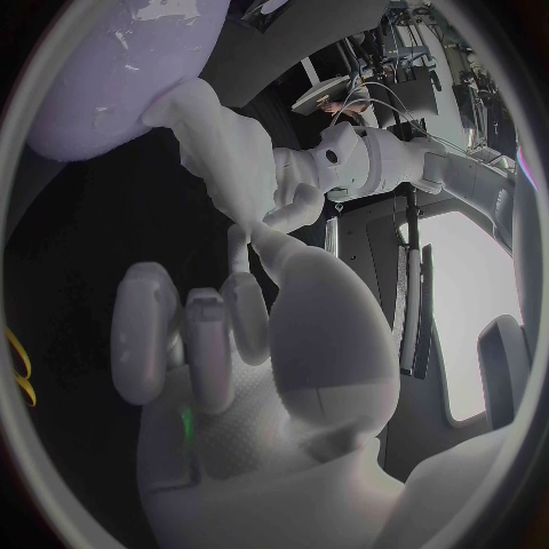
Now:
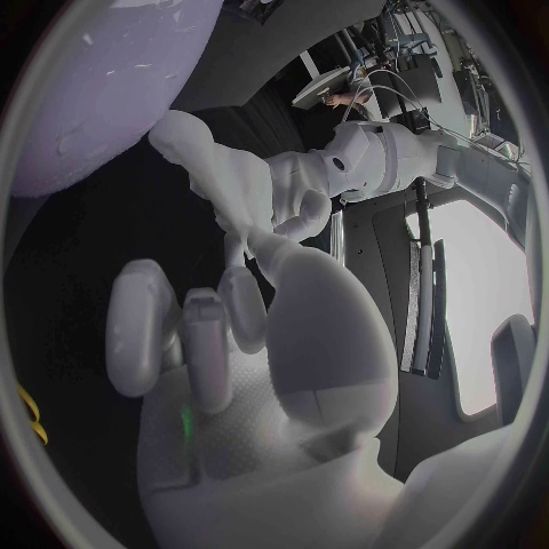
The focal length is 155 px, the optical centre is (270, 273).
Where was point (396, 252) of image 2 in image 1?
[388, 258]
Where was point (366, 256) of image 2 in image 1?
[359, 262]
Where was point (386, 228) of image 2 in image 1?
[379, 235]
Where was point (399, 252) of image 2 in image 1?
[391, 258]
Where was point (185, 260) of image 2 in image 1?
[180, 253]
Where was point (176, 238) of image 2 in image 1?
[172, 231]
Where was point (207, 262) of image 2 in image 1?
[201, 257]
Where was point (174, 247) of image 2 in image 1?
[170, 240]
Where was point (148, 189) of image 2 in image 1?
[147, 182]
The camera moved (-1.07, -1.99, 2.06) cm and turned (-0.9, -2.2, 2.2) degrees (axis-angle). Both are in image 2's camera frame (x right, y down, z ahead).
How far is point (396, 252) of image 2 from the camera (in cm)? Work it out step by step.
Same point in image 1: (388, 258)
Lens distortion: too large to triangulate
Depth by eye ≈ 149.1 cm
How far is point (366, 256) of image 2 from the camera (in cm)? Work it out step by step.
Same point in image 1: (359, 262)
Lens distortion: too large to triangulate
Depth by eye ≈ 180.7 cm
